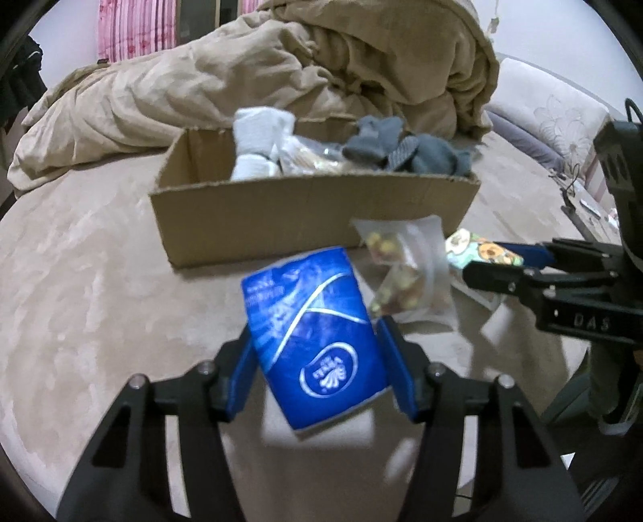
From the lens, the spot at pixel column 166, row 145 is about 0.306 m away.
From where the picture was taken, the spot at pixel column 520, row 262 is about 0.133 m away.
Seen from the camera, the spot at pixel column 208, row 66 lies at a depth of 0.254 m.
Along the camera's viewing axis, the spot at pixel column 450, row 207 is 0.186 m out.
The spot at pixel column 392, row 335 sits 0.102 m from the camera.
